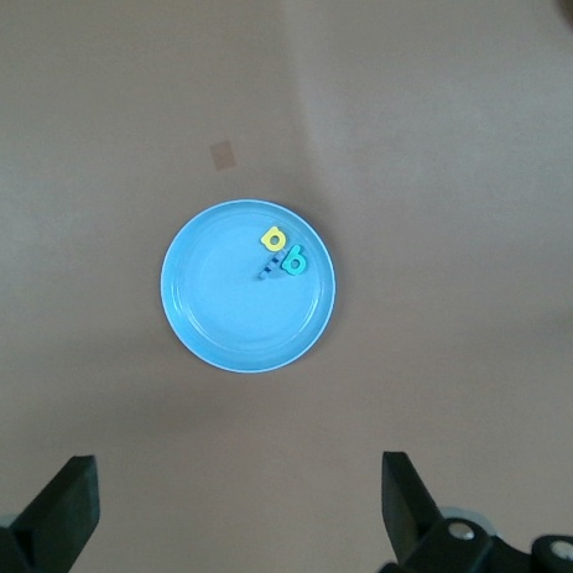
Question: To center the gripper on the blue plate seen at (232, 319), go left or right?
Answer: left

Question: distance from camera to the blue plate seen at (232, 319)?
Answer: 22.3 inches

